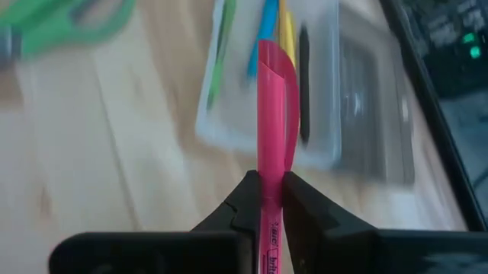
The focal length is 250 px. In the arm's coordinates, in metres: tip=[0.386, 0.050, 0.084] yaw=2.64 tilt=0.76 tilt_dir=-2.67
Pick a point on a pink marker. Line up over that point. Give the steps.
Pink marker: pixel (271, 114)
Where the gripper would land: (198, 188)
Error right in the image ≈ -0.010 m (measured parallel to the ground, though from here the point appears right of the landing spot)
Error up in the image ≈ 0.023 m
Image right, in the arm's axes = (cos(yaw), sin(yaw)) = (cos(2.64), sin(2.64)) = (-0.877, 0.481)
Image up, in the arm's axes = (-sin(yaw), cos(yaw)) = (-0.481, -0.877)
Move = error right · image right + error up · image up = -0.010 · (-0.877, 0.481) + 0.023 · (-0.481, -0.877) = (-0.002, -0.025) m
Goal = tip + move = (0.386, 0.050) + (-0.002, -0.025) = (0.384, 0.025) m
Distance to move = √((-0.002)² + (-0.025)²) = 0.025 m
Already lined up (within 0.02 m)? 0.025 ≥ 0.02, so no
